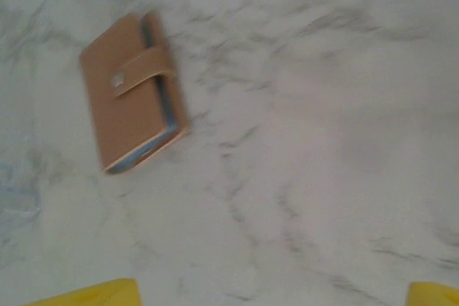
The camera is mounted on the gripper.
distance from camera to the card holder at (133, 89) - 243 mm
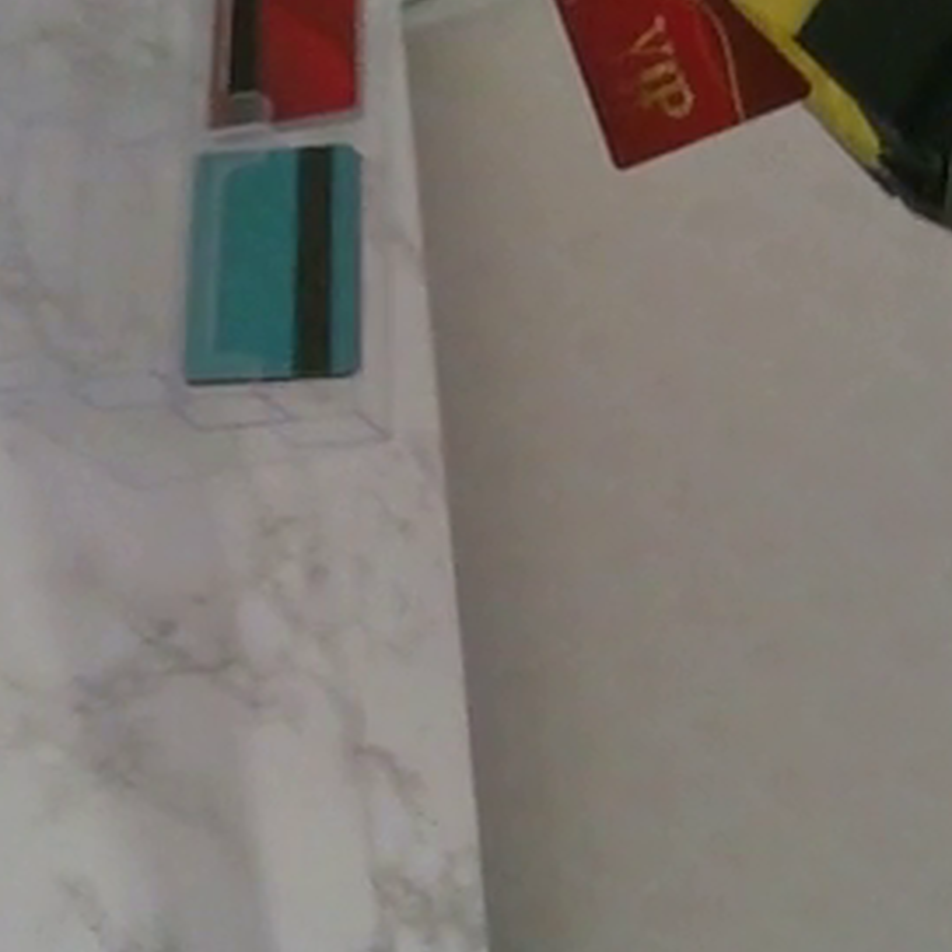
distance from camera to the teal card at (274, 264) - 443 mm
